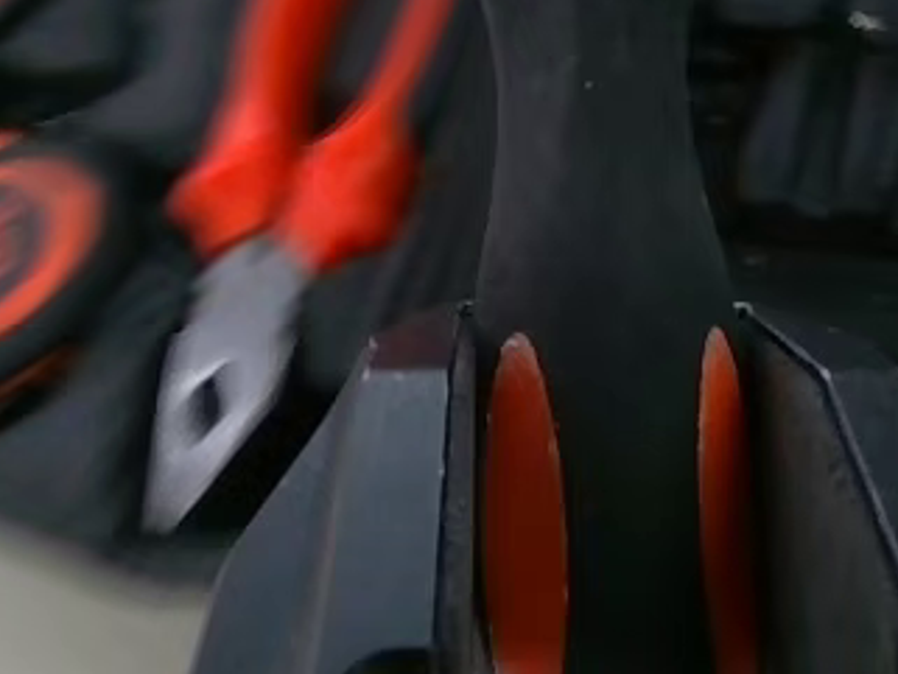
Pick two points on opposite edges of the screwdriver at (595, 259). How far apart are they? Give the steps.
Real size ≈ 2.0 cm
Opposite edges: (482, 260), (722, 258)
Size in the image = √((722 - 482)² + (260 - 258)²) = 240 px
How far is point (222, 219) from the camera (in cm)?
20.2
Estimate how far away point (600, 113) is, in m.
0.09
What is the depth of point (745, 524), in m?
0.08
